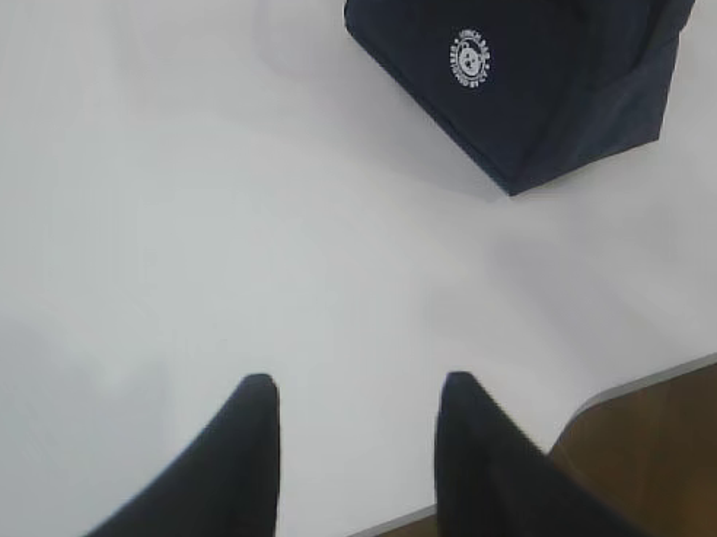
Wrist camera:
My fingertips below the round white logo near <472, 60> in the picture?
Yes
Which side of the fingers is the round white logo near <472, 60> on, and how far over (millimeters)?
72 mm to the right
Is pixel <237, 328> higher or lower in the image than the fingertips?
Higher
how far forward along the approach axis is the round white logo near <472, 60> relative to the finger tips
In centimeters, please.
Approximately 33.9 cm
